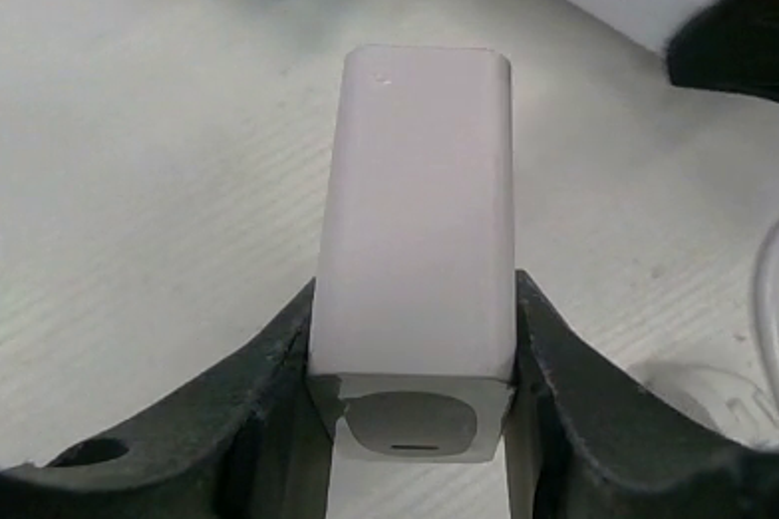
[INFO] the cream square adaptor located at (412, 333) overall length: 7.0 cm.
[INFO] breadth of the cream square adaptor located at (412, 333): 2.9 cm.
